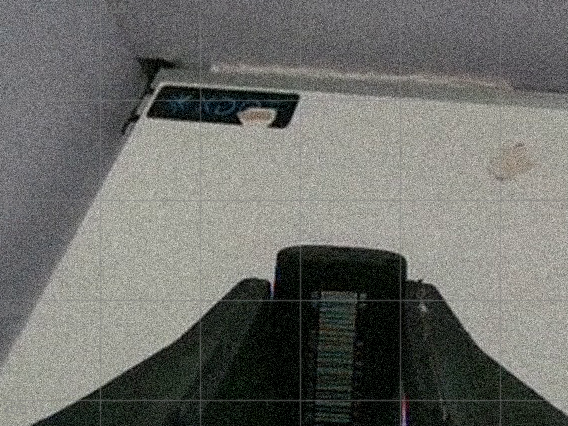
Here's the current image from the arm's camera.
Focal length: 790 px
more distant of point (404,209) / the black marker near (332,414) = Point (404,209).
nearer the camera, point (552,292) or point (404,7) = Point (552,292).
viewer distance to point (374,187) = 0.50 m.
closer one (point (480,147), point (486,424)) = Point (486,424).
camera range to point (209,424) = 0.09 m.
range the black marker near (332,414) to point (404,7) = 0.43 m.
